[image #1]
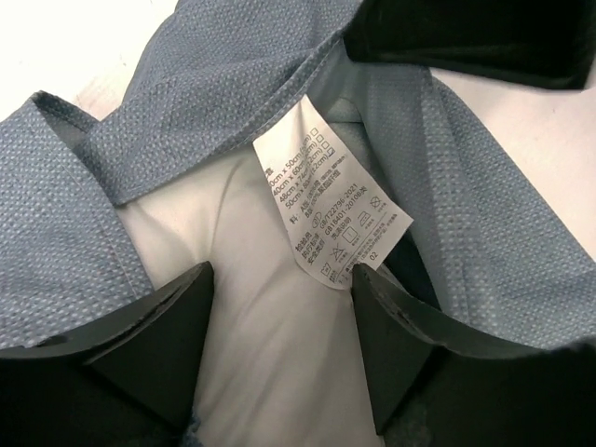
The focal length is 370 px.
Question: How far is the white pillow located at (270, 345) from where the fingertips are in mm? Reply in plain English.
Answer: That's about 31 mm.

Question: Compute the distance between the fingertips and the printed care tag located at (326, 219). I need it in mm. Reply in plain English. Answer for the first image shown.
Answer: The printed care tag located at (326, 219) is 25 mm away.

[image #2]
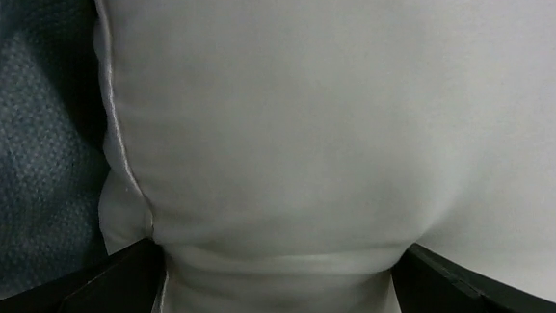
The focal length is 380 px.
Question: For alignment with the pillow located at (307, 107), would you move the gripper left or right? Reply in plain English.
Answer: Going by the photo, right.

